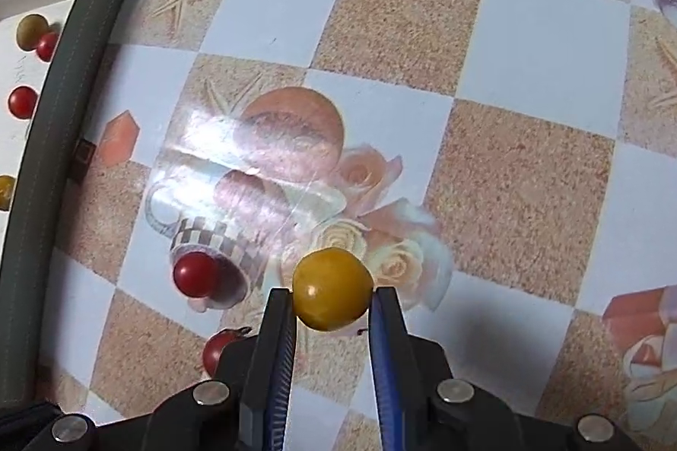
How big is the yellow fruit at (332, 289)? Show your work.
Physical span ≈ 2.2 cm
Opposite edges: (332, 247), (332, 330)
Apparent span = 330 − 247 = 83 px
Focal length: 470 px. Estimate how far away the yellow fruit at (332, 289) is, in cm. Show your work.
Depth = focal length × physical span ÷ apparent span = 470 × 2.2 ÷ 83 = 12.5 cm
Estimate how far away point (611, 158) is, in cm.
15.1
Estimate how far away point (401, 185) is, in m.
0.178
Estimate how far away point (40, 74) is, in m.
0.277
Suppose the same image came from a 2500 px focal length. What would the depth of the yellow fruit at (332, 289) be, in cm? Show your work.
Depth = focal length × physical span ÷ apparent span = 2500 × 2.2 ÷ 83 = 66.3 cm
